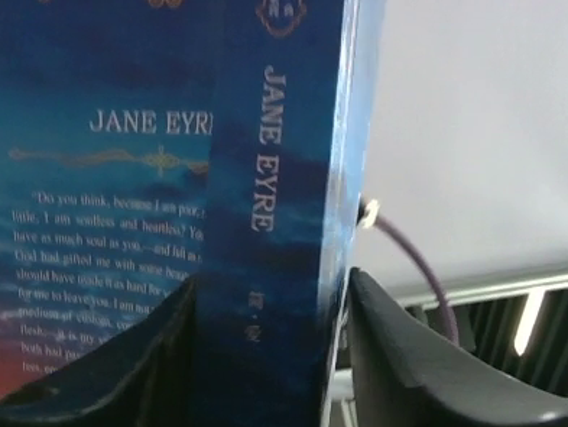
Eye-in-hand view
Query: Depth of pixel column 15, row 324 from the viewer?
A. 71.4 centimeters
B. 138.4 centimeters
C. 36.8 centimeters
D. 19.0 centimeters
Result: D.
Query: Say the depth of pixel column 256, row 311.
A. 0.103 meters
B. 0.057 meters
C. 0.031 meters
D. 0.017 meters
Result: A.
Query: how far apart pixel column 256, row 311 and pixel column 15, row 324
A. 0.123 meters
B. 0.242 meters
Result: A.
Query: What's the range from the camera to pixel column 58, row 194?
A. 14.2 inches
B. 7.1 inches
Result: B.
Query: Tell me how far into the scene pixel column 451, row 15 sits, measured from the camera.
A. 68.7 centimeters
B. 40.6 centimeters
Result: A.
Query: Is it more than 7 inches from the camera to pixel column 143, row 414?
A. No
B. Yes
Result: A.
